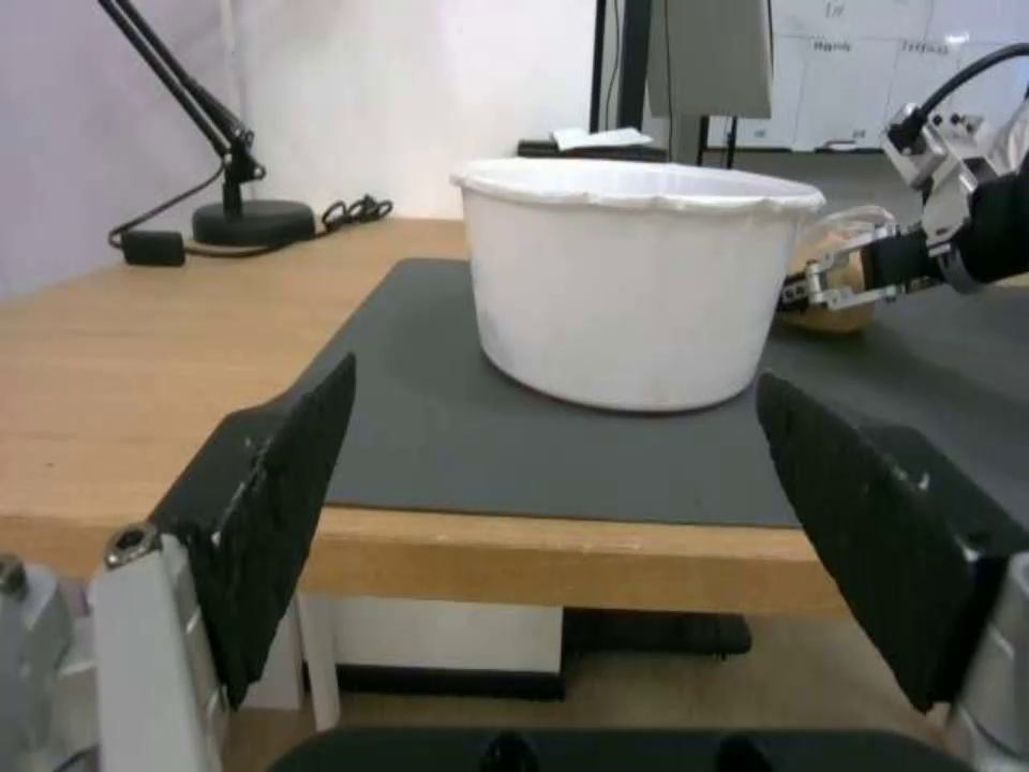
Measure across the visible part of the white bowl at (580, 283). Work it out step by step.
Real size: about 17.9 cm
Endpoints: (473, 278), (777, 293)
Apparent size = sqrt((777 - 473)^2 + (293 - 278)^2) = 304 px
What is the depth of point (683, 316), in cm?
27.9
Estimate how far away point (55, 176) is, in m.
0.789
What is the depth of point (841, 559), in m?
0.099
